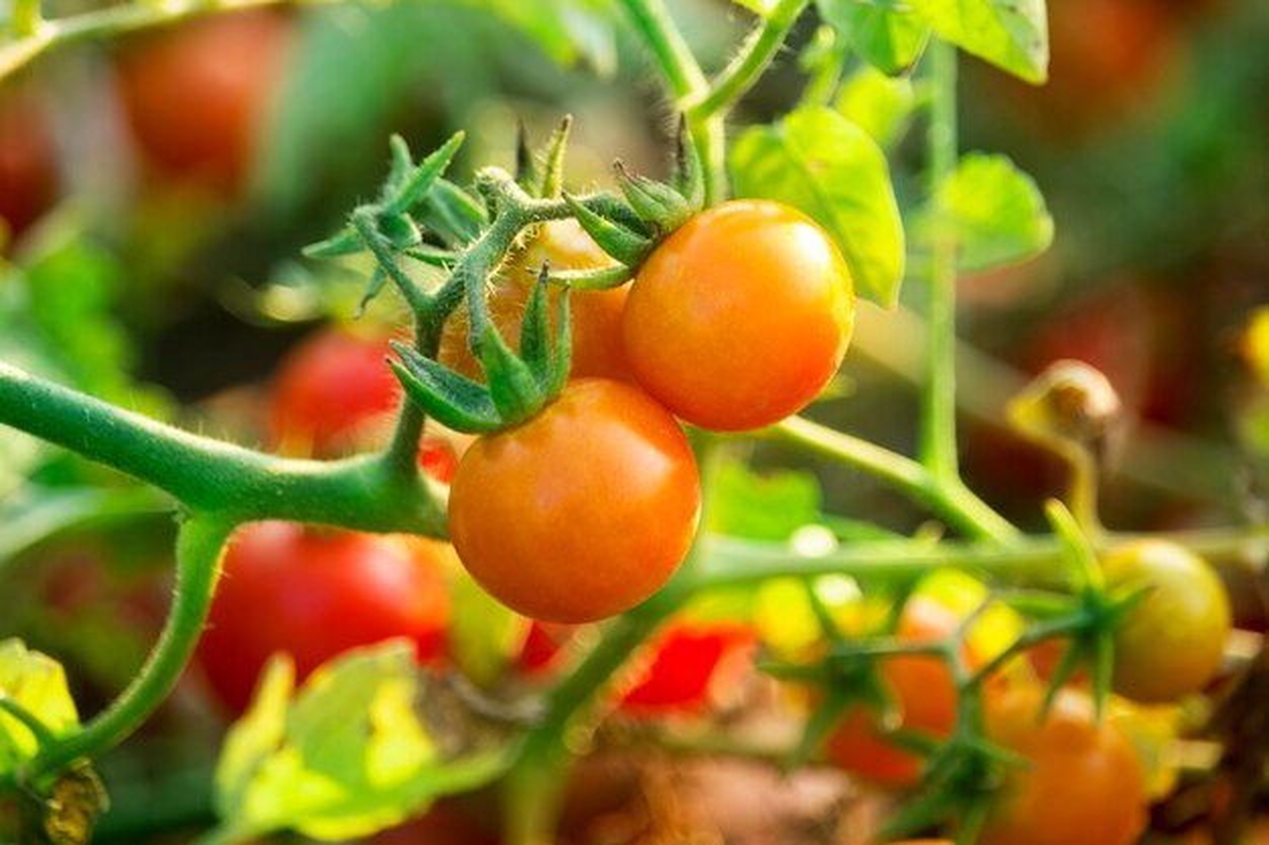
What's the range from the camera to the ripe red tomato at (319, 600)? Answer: About 0.398m.
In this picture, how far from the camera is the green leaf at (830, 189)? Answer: About 0.291m.
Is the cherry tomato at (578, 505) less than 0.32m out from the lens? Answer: Yes.
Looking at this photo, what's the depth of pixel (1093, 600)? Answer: About 0.318m.
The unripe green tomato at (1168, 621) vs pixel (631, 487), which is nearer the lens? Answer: Pixel (631, 487).
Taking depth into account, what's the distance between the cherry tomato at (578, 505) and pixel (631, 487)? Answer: About 0.005m.
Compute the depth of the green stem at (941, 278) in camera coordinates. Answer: About 0.345m.
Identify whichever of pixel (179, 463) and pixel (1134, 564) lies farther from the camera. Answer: Pixel (1134, 564).
